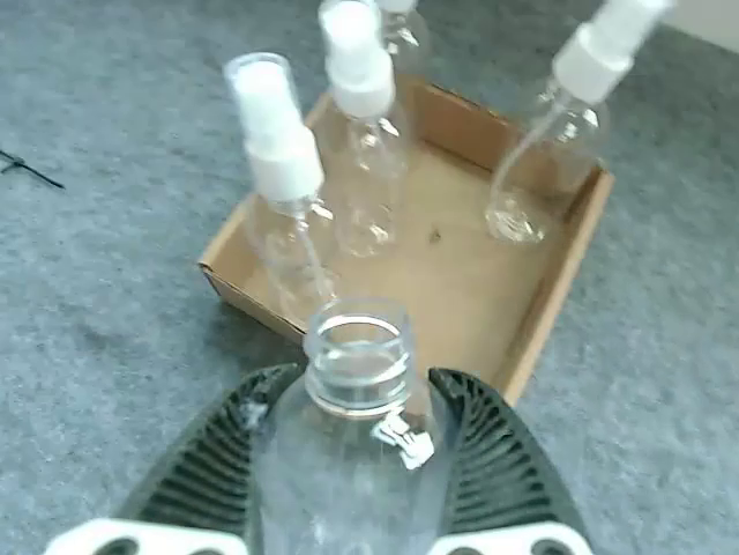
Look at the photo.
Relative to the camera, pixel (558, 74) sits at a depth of 0.205 m.
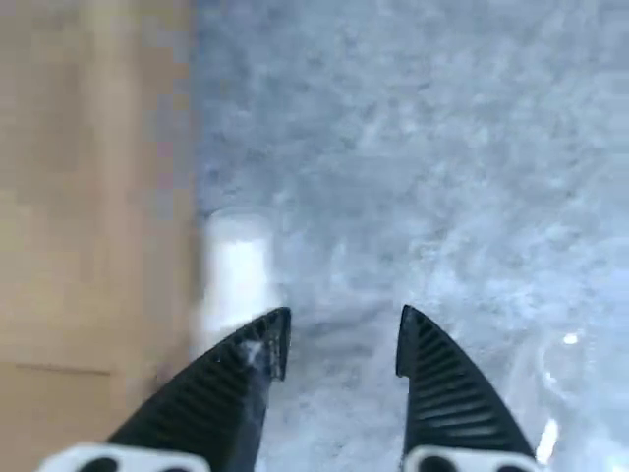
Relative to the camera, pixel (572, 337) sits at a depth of 0.116 m.
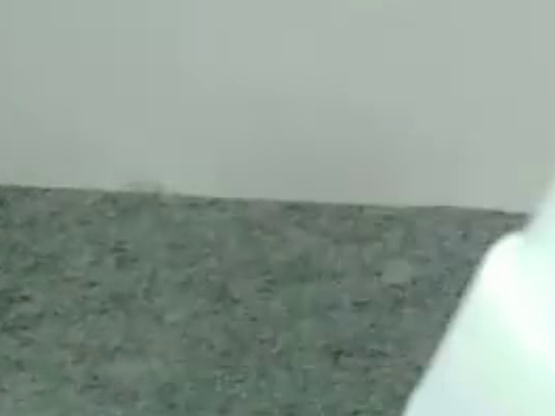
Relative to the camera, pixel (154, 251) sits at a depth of 0.303 m.
